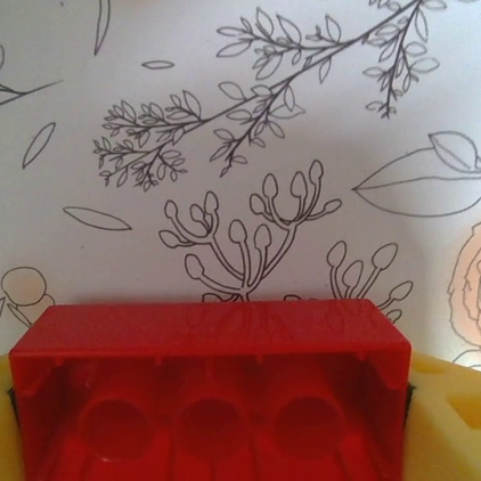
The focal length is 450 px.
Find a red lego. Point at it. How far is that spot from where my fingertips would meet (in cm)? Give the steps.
Where the fingertips would meet: pixel (209, 370), depth ≈ 9.4 cm
Red lego: pixel (236, 390), depth ≈ 7.2 cm
Forward = object depth - fingertip depth = 7.2 - 9.4 = -2.2 cm
Right of the fingertips ≈ 0.4 cm
Down from the fingertips ≈ -0.5 cm
Straight-line distance = sqrt(forward^2 + right^2 + down^2) = sqrt((-2.2)^2 + 0.4^2 + (-0.5)^2) = 2.3 cm
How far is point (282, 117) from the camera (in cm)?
8.6
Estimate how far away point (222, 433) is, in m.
0.07
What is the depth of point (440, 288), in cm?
9.1
